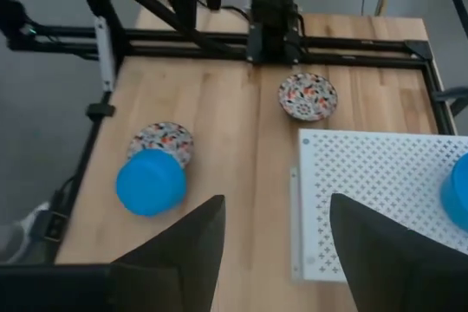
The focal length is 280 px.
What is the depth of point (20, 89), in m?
1.714
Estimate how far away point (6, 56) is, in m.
1.829
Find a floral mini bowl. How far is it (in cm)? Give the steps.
Pixel: (308, 99)
Edges: (279, 97), (336, 97)
Size in pixels = 336 - 279 = 57 px
Real size ≈ 11.8 cm
Depth = focal length × real size / size in pixels = 280 × 11.8 / 57 = 58.0 cm
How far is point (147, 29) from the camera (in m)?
0.706
